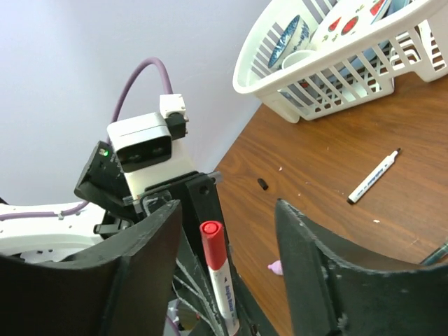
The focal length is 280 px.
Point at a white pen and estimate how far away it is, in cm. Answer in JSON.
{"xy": [374, 176], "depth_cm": 42.0}
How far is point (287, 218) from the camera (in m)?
0.117
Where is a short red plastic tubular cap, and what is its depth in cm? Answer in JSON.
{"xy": [212, 230], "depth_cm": 15.0}
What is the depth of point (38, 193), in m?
0.642
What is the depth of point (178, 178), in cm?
24.0
